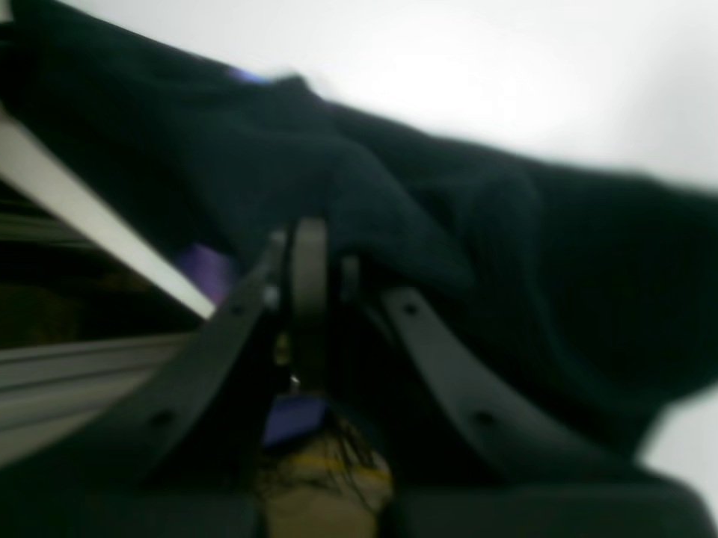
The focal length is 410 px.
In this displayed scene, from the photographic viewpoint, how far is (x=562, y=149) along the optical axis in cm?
17.5

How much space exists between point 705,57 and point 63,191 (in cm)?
43.4

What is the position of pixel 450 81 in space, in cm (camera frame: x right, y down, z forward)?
(4.3, -9.0, 19.9)

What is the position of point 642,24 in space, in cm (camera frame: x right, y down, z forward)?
(10.9, -9.5, 16.6)

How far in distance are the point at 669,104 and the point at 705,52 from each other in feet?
0.068

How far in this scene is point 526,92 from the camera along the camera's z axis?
0.184 meters

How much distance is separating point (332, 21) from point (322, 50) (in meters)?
0.016

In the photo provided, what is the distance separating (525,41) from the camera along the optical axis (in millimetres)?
185

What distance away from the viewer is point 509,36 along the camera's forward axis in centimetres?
18.8

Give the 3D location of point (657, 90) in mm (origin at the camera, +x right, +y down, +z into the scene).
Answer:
(112, -67, 163)

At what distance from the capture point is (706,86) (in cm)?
15.7

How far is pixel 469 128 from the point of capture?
194mm

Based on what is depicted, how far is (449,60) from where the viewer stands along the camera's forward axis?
200 millimetres

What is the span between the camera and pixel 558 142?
0.177 metres

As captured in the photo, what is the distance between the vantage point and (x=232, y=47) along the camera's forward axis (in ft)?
0.866
